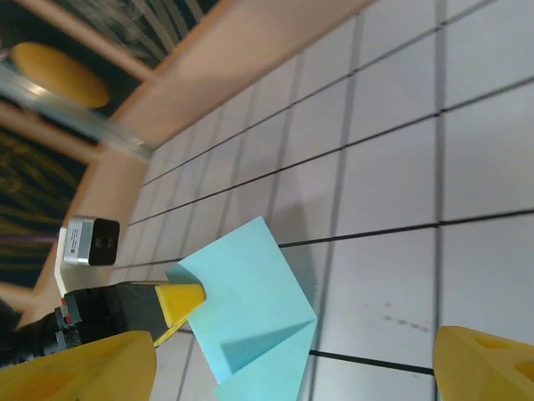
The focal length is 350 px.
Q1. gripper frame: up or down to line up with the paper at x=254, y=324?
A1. down

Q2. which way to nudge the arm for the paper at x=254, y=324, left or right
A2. left

